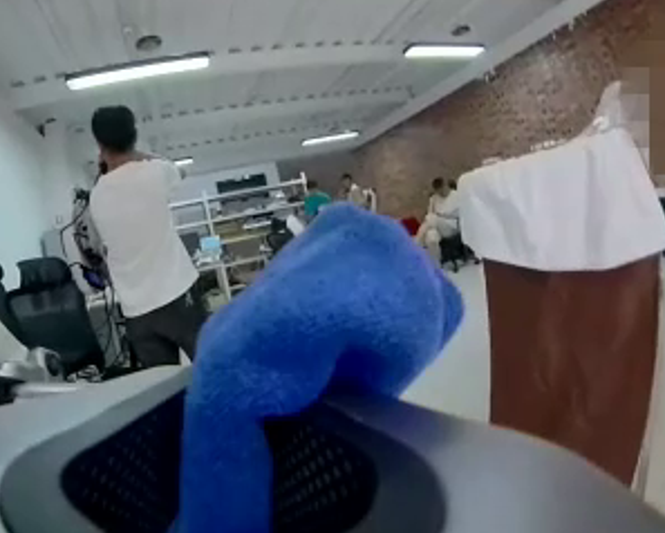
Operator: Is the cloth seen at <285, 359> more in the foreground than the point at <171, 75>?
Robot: yes
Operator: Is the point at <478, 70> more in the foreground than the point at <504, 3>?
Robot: no
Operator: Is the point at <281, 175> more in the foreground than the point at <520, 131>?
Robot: no
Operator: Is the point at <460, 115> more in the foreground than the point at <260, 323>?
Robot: no
